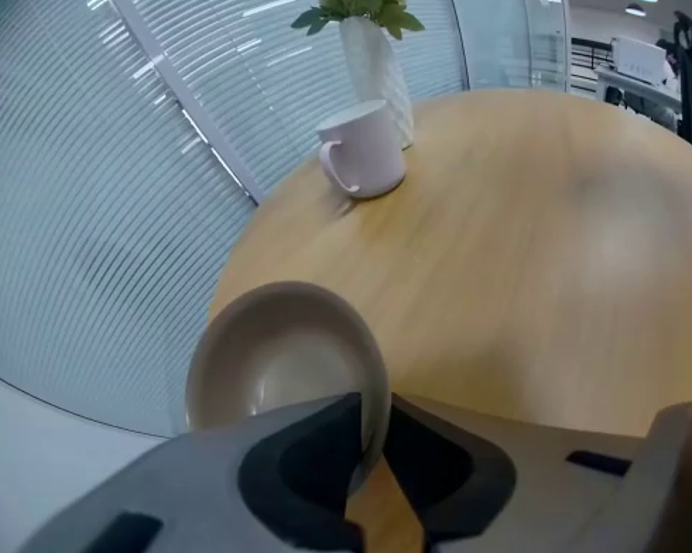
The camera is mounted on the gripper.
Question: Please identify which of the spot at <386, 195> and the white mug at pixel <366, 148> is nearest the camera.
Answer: white mug at pixel <366, 148>

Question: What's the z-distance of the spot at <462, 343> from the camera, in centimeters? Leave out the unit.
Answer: 11.2

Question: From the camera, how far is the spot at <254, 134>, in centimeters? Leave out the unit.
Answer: 49.9

